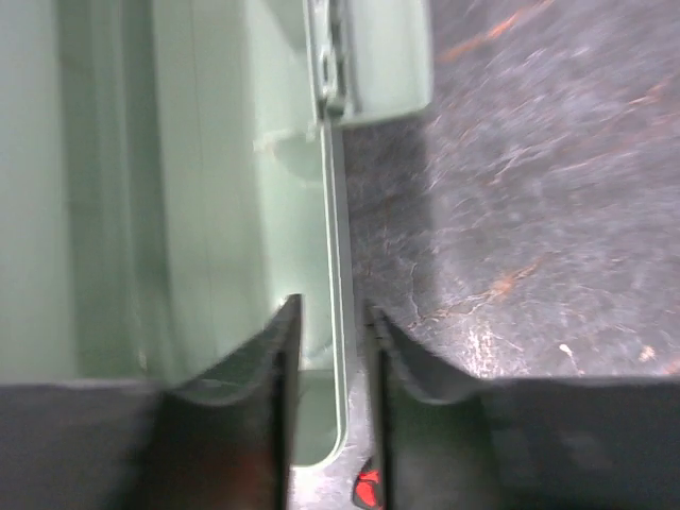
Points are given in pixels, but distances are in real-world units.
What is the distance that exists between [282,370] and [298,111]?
0.27 meters

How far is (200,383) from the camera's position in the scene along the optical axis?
0.07 meters

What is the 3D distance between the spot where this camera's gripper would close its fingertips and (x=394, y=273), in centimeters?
15.7

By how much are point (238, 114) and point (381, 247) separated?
15.6 cm

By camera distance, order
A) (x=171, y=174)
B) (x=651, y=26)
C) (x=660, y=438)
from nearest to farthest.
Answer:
(x=660, y=438), (x=651, y=26), (x=171, y=174)

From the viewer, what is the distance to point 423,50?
0.20 metres

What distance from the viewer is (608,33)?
27.2 cm

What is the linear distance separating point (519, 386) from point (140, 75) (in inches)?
15.66

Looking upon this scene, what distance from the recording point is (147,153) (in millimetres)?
347

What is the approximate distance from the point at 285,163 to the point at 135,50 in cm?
17.0

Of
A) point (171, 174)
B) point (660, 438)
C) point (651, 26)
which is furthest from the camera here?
point (171, 174)

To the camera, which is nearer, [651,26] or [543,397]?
[543,397]

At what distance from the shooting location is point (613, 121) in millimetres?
270

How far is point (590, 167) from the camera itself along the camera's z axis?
27.3cm

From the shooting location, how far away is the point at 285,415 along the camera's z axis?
9.3 cm

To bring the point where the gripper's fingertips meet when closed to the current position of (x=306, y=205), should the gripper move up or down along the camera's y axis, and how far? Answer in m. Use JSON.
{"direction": "up", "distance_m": 0.056}

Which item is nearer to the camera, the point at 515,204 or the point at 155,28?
the point at 515,204

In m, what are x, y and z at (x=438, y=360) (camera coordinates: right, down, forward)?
(0.022, 0.023, 0.090)

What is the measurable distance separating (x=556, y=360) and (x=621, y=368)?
0.04 meters

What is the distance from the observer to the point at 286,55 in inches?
12.65

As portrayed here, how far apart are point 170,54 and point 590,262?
14.10 inches

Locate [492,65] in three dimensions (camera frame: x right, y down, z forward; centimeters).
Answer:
(10.7, -13.3, 28.8)

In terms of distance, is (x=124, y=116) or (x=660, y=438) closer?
(x=660, y=438)

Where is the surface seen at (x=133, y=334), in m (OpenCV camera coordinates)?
(-0.165, 0.063, 0.334)

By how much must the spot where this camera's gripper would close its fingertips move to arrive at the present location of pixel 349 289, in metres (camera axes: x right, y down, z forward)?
(0.010, 0.007, 0.156)

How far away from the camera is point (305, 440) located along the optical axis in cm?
20.7

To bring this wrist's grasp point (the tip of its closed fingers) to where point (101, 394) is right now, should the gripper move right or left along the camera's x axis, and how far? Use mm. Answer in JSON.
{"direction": "left", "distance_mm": 17}
